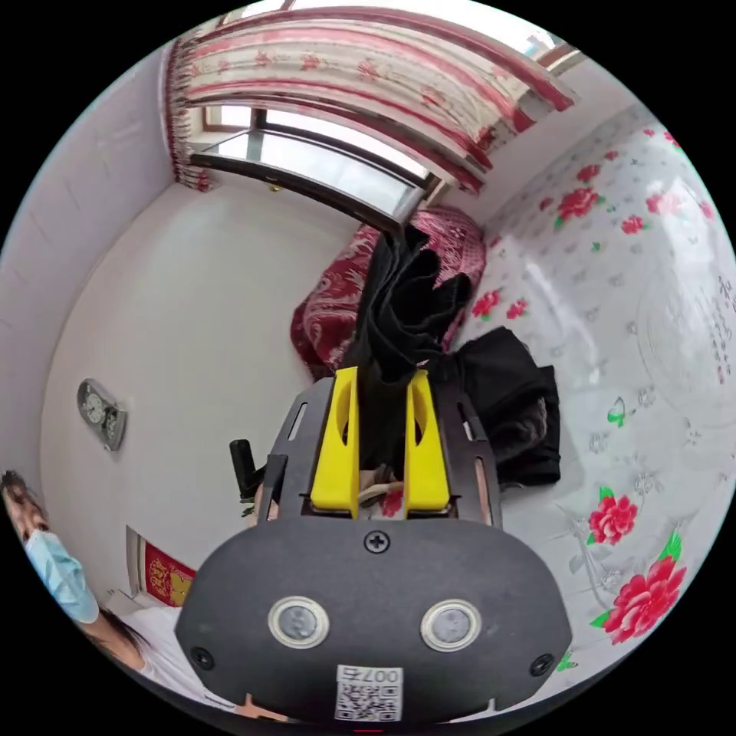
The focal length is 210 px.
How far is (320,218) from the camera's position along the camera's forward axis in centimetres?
132.3

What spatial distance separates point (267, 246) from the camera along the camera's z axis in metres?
1.21

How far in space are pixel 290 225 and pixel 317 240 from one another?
0.24 meters

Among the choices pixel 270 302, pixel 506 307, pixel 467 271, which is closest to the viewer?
pixel 506 307

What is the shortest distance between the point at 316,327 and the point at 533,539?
3.574 ft

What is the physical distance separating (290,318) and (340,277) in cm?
43.8

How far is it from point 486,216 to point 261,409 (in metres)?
1.91

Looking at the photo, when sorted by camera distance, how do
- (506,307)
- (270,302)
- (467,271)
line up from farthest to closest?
(270,302)
(467,271)
(506,307)

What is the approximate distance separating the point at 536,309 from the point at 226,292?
5.256 feet

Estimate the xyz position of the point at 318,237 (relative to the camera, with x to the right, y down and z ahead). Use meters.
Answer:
(-0.374, -0.996, 1.328)

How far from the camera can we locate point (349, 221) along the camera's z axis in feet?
4.52

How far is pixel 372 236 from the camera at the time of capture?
110.3 centimetres

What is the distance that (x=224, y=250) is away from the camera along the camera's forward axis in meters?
1.11

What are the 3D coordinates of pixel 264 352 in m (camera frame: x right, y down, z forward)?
(-0.652, -0.149, 1.226)

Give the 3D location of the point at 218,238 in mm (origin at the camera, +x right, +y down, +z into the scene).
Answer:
(-1057, -962, 1087)

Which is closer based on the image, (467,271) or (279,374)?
(467,271)

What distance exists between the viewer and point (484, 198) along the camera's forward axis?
942 millimetres

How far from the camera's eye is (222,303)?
112.2cm

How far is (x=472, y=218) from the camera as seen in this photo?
1110mm

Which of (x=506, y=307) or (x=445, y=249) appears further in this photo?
(x=445, y=249)

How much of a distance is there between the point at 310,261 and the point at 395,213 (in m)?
0.64

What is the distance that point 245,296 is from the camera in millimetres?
1177
